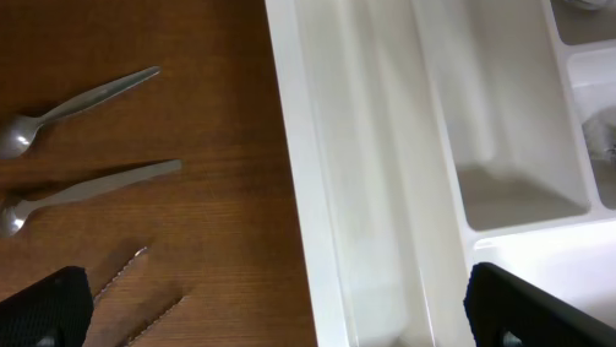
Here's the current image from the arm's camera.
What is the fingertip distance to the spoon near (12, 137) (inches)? 10.0
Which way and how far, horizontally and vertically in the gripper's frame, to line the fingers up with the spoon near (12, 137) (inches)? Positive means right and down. (-7.2, 1.6)
